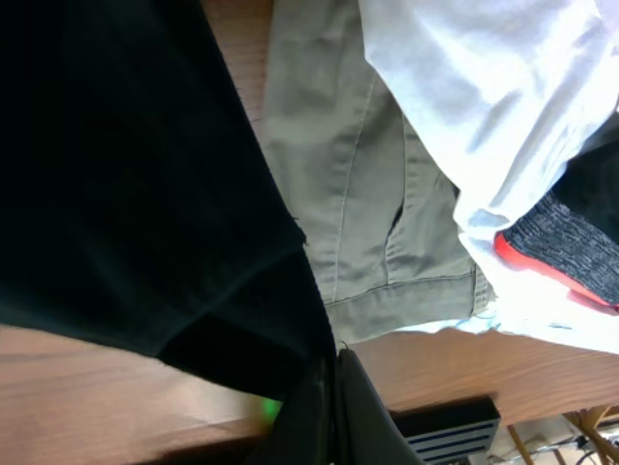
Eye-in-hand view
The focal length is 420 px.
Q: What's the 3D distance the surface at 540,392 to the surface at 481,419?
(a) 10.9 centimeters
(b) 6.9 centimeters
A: (b) 6.9 centimeters
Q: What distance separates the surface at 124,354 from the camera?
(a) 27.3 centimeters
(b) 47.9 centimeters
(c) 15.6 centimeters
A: (a) 27.3 centimeters
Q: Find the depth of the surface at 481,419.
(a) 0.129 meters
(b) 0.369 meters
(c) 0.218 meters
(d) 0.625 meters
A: (b) 0.369 meters
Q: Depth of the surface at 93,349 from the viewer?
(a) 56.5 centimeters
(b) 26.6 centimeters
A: (b) 26.6 centimeters
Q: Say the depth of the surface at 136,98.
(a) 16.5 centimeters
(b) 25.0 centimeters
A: (a) 16.5 centimeters
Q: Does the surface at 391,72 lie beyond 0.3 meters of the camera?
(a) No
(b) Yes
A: (a) No
